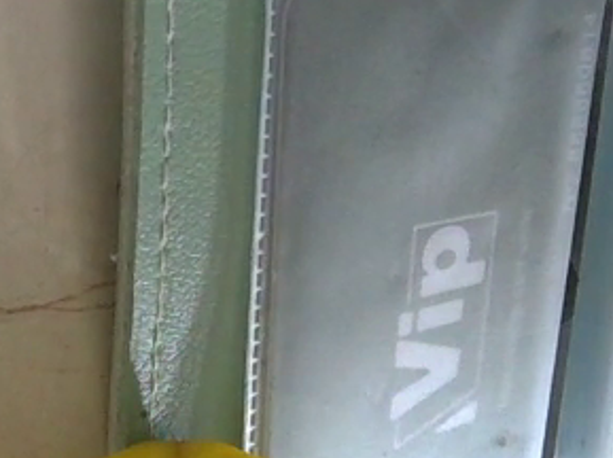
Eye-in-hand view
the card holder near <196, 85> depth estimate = 81 mm
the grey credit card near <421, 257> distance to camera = 106 mm
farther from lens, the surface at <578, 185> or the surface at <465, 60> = the surface at <578, 185>
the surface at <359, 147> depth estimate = 95 mm
